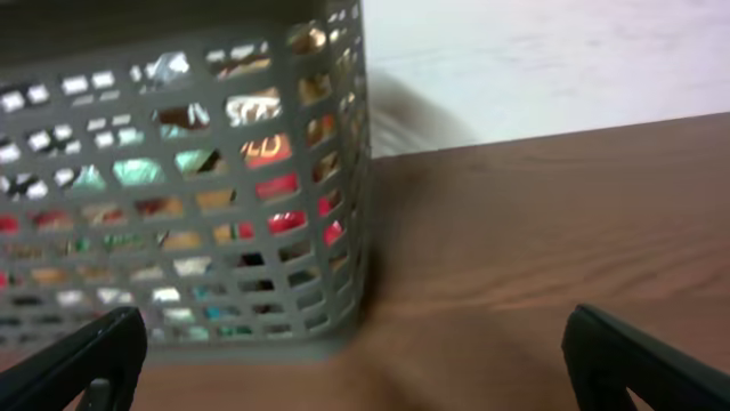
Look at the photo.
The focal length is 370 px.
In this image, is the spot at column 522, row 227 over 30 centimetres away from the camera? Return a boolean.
true
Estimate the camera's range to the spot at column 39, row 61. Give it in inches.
I'd say 6.2 inches.
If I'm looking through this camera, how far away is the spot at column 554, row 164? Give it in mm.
That's 506 millimetres.
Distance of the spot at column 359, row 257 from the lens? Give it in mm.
295 millimetres, roughly.
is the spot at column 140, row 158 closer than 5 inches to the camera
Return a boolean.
false
